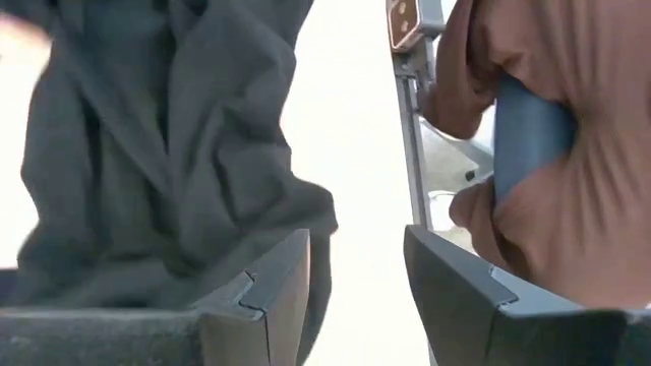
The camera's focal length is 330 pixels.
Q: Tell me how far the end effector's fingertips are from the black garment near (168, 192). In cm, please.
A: 16.4
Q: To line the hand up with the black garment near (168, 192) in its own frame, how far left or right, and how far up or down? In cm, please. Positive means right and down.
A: (-11.9, 2.5)
